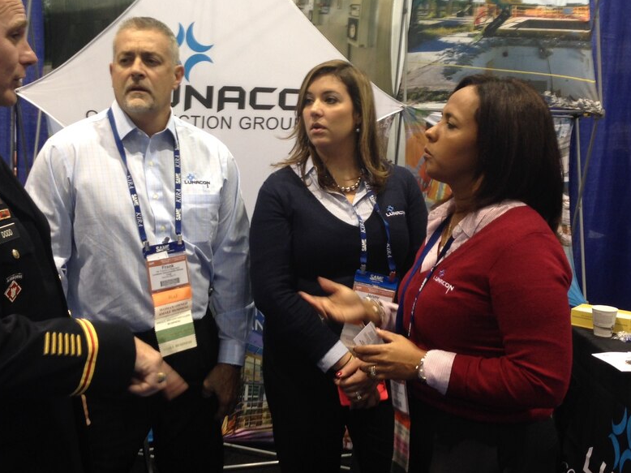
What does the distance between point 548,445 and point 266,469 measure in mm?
1865

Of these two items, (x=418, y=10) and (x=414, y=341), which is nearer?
(x=414, y=341)

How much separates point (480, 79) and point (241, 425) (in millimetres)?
2263

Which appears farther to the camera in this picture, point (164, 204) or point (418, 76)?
point (418, 76)

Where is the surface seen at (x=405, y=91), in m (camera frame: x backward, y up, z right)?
(-2.72, 0.66, 0.41)

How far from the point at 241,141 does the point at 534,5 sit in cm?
152

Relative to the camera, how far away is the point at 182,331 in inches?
67.3

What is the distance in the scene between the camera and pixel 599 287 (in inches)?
145

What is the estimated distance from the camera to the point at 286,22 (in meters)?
2.52

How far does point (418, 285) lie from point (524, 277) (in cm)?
30

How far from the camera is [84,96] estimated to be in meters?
2.40

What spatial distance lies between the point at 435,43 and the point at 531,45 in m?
0.46

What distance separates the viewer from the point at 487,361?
49.0 inches

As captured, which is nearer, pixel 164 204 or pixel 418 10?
pixel 164 204

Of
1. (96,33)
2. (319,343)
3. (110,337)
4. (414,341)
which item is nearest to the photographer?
(110,337)

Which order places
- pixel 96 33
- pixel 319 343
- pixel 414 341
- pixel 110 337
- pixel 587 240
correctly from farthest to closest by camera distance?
1. pixel 587 240
2. pixel 96 33
3. pixel 319 343
4. pixel 414 341
5. pixel 110 337

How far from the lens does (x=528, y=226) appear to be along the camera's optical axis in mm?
1230

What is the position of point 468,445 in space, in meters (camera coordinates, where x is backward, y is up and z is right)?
(-1.31, -0.45, 0.33)

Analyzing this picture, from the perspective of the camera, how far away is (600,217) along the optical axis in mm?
3623

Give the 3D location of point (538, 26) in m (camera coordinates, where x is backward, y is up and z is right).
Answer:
(-2.82, 0.98, 1.04)

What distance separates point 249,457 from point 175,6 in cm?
217

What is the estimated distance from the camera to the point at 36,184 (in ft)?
5.46

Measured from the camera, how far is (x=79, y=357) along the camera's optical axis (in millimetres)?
1100
